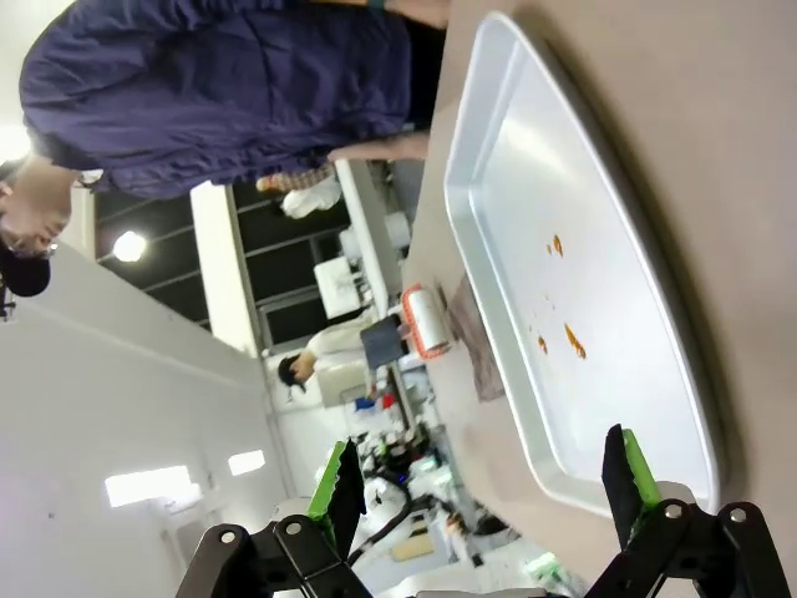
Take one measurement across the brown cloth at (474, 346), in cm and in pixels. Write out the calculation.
Real size ≈ 16.6 cm
Edges: (456, 292), (491, 398)
Apparent size = √((491 − 456)² + (398 − 292)²) = 112 px
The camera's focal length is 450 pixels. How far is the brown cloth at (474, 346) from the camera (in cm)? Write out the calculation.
Distance from the camera = focal length × real size / apparent size = 450 × 16.6 / 112 = 66.7 cm
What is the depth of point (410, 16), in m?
0.551
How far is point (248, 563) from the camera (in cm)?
8.4
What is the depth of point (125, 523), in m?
2.064
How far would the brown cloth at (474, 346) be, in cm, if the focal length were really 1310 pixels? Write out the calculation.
Distance from the camera = focal length × real size / apparent size = 1310 × 16.6 / 112 = 194.2 cm
